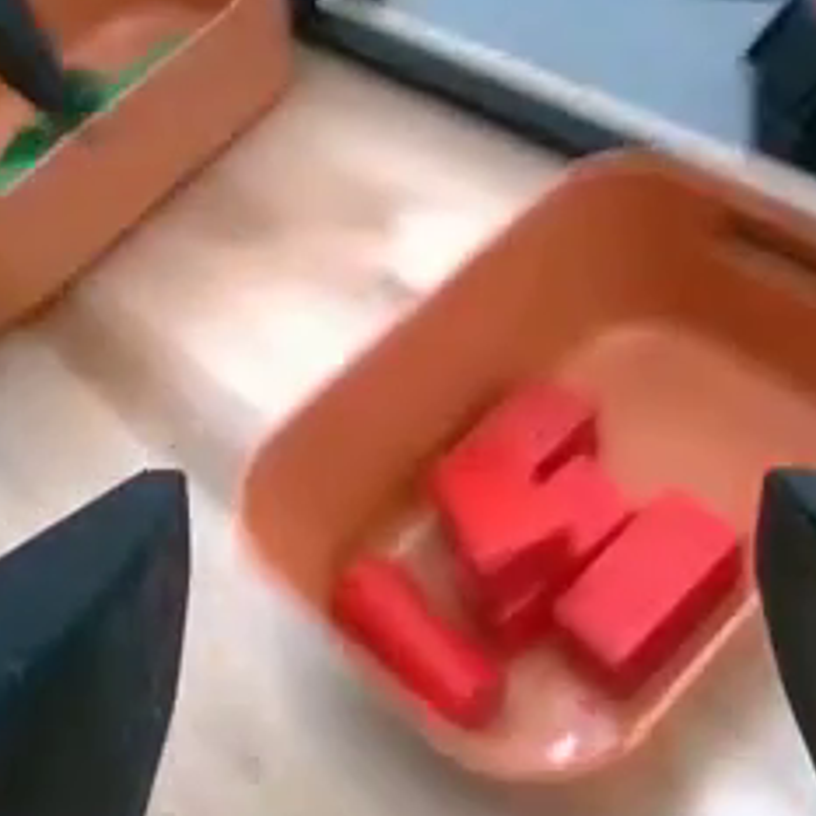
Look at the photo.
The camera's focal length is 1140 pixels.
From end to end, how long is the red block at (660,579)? around 2.6 inches
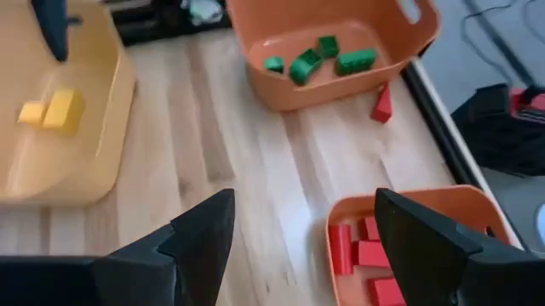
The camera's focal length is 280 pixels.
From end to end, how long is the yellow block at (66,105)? around 2.7 inches
